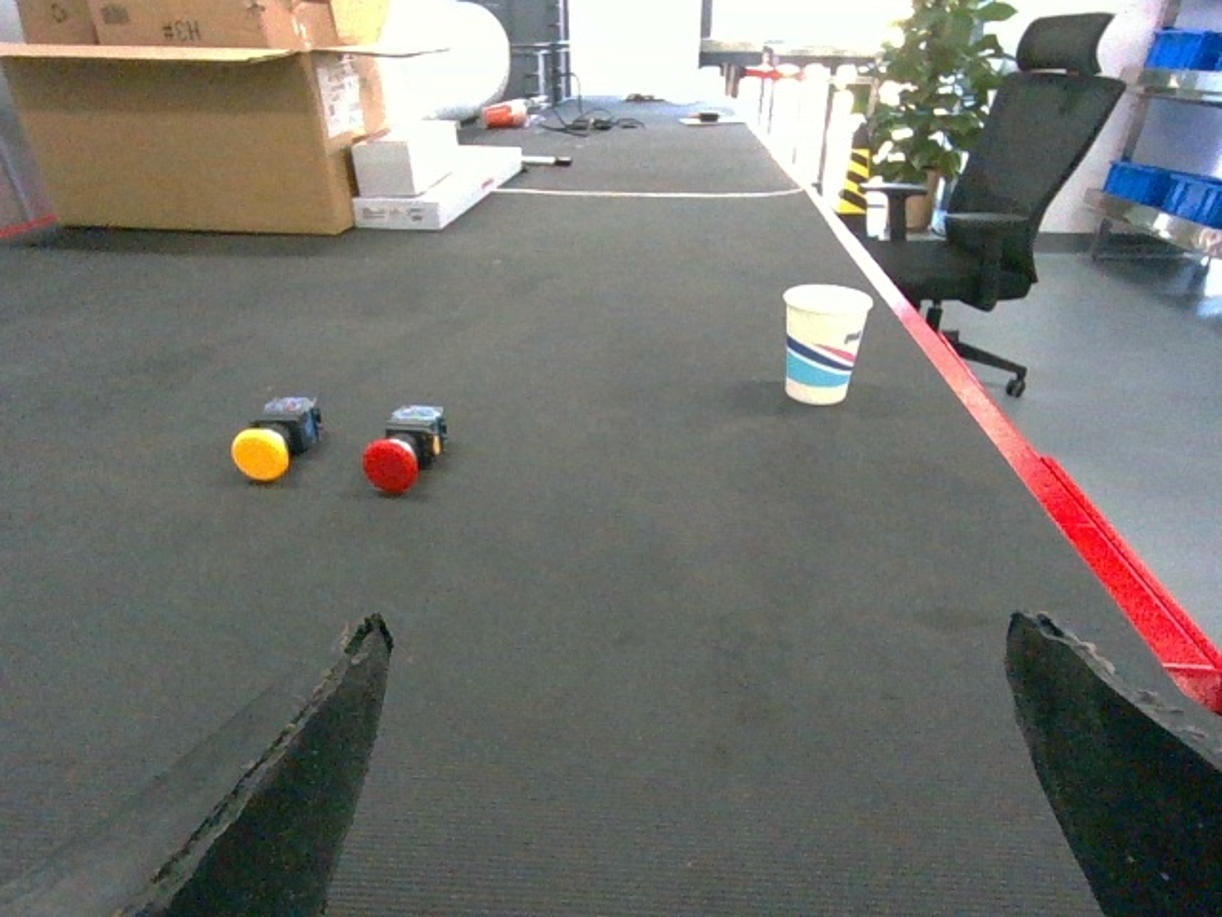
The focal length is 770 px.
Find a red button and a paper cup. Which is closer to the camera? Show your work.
Red button: at (394, 463), depth ≈ 52.7 cm
Paper cup: at (825, 344), depth ≈ 65.6 cm
Compare the depths: 52.7 < 65.6
Closer to the camera: red button
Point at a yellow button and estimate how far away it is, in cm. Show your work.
Location: (262, 453)
Endpoints: (231, 455), (289, 455)
Size in pixels = 289 - 231 = 58 px
True size ≈ 4.0 cm
Distance = focal length × true size / size in pixels = 770 × 4.0 / 58 = 53.1 cm
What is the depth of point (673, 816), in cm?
33.1
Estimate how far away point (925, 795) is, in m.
0.34
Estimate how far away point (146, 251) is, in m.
1.11
